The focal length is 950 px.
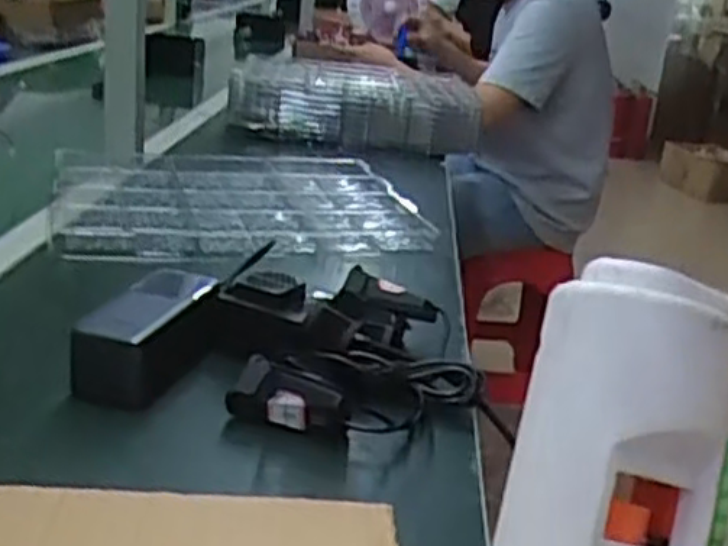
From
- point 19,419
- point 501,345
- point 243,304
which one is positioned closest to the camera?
point 19,419

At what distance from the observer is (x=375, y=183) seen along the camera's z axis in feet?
3.88

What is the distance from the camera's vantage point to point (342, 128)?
1477 mm

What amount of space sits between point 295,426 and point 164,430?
0.269 feet

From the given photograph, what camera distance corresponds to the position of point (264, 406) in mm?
610

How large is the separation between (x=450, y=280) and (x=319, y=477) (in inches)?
15.22

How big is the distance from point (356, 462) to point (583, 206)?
170.0cm

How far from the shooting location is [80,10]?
2.12 metres

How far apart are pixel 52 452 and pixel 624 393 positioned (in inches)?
18.50

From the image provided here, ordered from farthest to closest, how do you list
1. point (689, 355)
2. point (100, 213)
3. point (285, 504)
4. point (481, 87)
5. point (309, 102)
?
point (481, 87) > point (309, 102) > point (100, 213) > point (285, 504) > point (689, 355)

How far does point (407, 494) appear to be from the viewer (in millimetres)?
570

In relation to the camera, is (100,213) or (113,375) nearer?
(113,375)

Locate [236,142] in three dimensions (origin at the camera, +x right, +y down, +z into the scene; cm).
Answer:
(-18.1, -18.6, 136.2)

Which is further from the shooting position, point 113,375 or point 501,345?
point 501,345

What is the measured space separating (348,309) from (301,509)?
154mm

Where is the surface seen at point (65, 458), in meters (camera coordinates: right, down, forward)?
(-0.175, 0.109, 0.565)

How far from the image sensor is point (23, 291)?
793mm

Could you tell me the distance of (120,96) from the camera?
1242mm

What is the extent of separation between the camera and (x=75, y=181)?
106.9cm

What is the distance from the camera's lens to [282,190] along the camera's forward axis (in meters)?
1.15

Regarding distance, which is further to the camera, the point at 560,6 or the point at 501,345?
the point at 501,345

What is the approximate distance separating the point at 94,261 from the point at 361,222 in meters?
0.31

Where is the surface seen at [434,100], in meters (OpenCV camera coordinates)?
(0.118, -0.286, 1.573)
